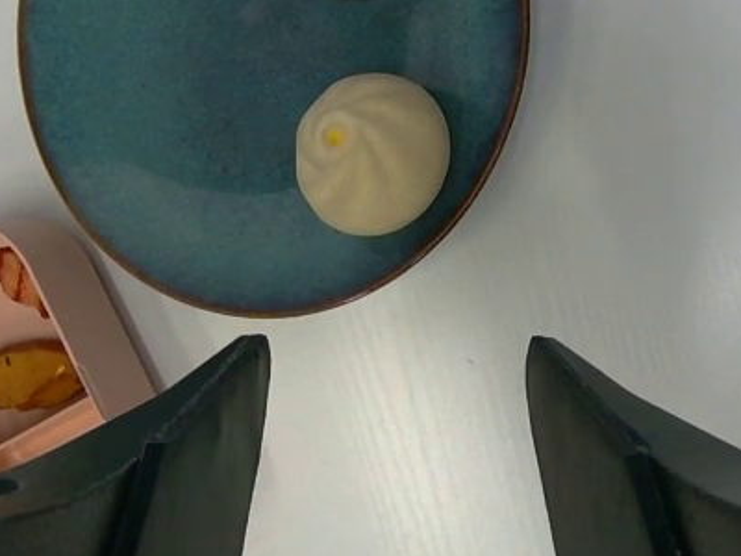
teleop here, will the beige dumpling fit between the pads at 7 cm open? Answer: Yes.
Say the depth of the beige dumpling. Give it in centimetres. A rough figure will do. Answer in a sentence. Answer: I'd say 24 cm.
How distant is the beige dumpling near (373, 138) from the teal plate near (180, 37) (centimetres)? A rough figure will do. Tell me briefly. Answer: Just about 12 cm.
